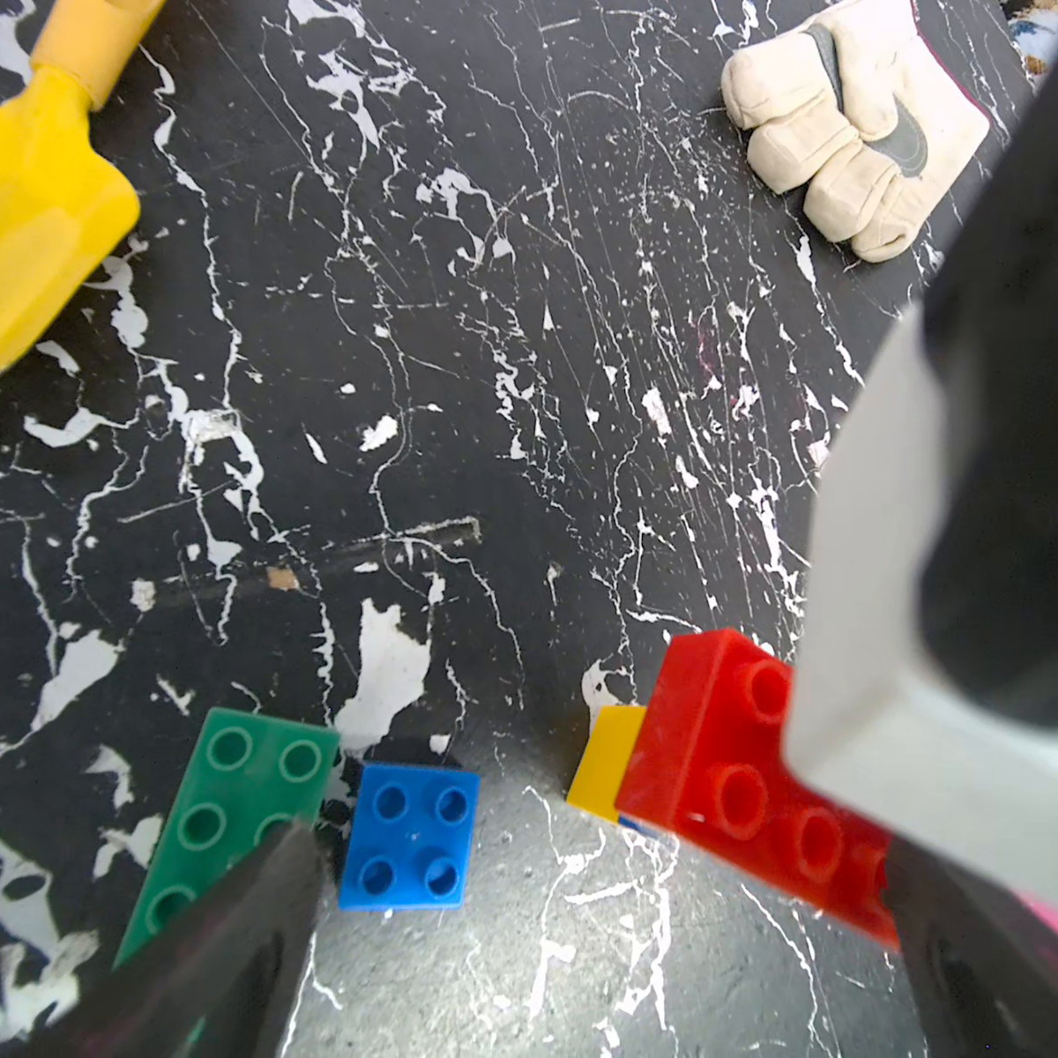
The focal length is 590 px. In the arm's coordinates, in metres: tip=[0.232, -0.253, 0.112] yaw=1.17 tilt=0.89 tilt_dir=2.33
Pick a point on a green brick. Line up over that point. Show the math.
Green brick: pixel (257, 773)
Where the gripper would land: (480, 802)
Offset right in the image ≈ -0.055 m
Offset up in the image ≈ 0.008 m
Image right, in the arm's axes = (cos(yaw), sin(yaw)) = (cos(1.17), sin(1.17)) = (0.390, 0.921)
Image up, in the arm's axes = (-sin(yaw), cos(yaw)) = (-0.921, 0.390)
Move = offset right × image right + offset up × image up = -0.055 × (0.390, 0.921) + 0.008 × (-0.921, 0.390) = (-0.029, -0.048) m
New position = tip + move = (0.232, -0.253) + (-0.029, -0.048) = (0.203, -0.301) m
Distance to move = √((-0.029)² + (-0.048)²) = 0.056 m
Already lined up (within 0.02 m)? 0.056 ≥ 0.02, so no
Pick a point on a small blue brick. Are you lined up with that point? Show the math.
Small blue brick: pixel (410, 839)
Where the gripper would land: (480, 802)
Offset right in the image ≈ -0.017 m
Offset up in the image ≈ -0.007 m
Image right, in the arm's axes = (cos(yaw), sin(yaw)) = (cos(1.17), sin(1.17)) = (0.390, 0.921)
Image up, in the arm's axes = (-sin(yaw), cos(yaw)) = (-0.921, 0.390)
Move = offset right × image right + offset up × image up = -0.017 × (0.390, 0.921) + (-0.007) × (-0.921, 0.390) = (0.000, -0.018) m
New position = tip + move = (0.232, -0.253) + (0.000, -0.018) = (0.232, -0.271) m
Distance to move = √(0.000² + (-0.018)²) = 0.018 m
Lined up (within 0.02 m)? 0.018 < 0.02, so yes
